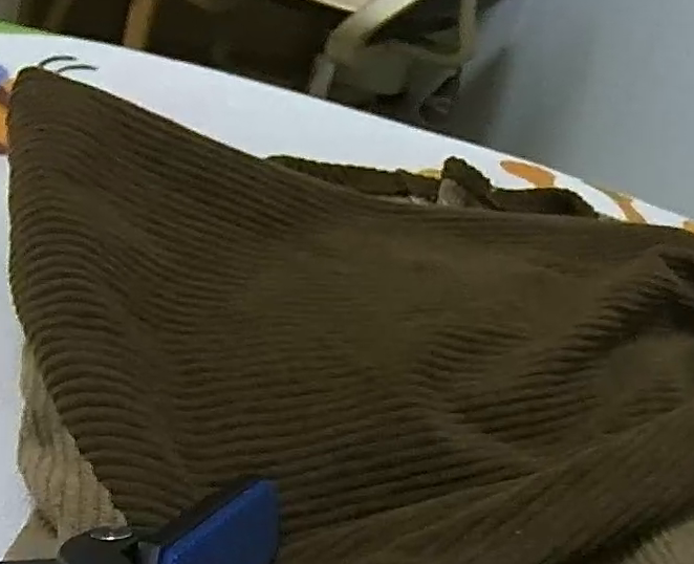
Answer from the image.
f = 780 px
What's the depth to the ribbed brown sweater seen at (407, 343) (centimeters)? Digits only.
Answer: 21.1
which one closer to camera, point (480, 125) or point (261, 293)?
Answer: point (261, 293)
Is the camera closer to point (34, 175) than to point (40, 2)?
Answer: yes
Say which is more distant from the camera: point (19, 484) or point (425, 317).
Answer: point (425, 317)
